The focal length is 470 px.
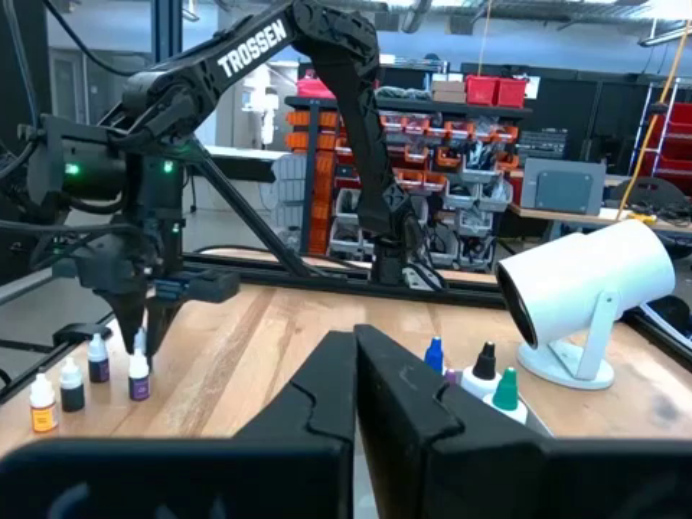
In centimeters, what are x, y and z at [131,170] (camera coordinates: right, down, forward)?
(-19.4, -8.0, 40.8)

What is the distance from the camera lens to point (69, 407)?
390 mm

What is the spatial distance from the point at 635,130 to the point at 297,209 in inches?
110.28

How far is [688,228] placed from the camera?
87.57 inches

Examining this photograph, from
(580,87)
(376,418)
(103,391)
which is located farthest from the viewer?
(580,87)

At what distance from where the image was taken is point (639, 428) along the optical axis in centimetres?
47.2

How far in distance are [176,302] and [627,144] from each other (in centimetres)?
417.6

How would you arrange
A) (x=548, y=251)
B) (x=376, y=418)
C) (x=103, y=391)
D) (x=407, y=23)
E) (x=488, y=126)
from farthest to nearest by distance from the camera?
1. (x=407, y=23)
2. (x=488, y=126)
3. (x=548, y=251)
4. (x=103, y=391)
5. (x=376, y=418)

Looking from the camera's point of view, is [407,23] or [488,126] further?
[407,23]

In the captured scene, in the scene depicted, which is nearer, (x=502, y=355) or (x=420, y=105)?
(x=502, y=355)

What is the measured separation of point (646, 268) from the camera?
1.629 ft

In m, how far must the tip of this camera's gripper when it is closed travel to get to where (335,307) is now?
0.58

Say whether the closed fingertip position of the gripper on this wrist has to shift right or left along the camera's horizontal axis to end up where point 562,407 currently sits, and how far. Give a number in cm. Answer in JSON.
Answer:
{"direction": "right", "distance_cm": 21.8}

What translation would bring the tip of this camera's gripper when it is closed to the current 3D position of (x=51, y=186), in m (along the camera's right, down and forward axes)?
(-0.235, -0.077, 0.241)

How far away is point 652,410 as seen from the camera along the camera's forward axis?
1.660ft

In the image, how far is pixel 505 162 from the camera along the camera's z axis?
225.5 cm

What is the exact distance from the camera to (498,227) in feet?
7.45

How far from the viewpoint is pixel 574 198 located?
2195mm

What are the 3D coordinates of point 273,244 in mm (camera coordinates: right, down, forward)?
(-116, -24, 733)

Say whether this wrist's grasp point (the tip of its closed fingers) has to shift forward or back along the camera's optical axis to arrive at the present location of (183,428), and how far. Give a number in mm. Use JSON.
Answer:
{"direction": "forward", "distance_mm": 280}

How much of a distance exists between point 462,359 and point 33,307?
243.3 cm

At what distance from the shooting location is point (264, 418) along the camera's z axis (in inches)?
2.47

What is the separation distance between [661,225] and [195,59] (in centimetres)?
235.8

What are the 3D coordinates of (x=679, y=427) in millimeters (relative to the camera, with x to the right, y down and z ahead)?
(325, 165, 482)

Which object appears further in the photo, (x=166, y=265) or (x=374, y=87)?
(x=374, y=87)

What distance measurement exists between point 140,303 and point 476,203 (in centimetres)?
191.7

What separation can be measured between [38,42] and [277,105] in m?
2.10
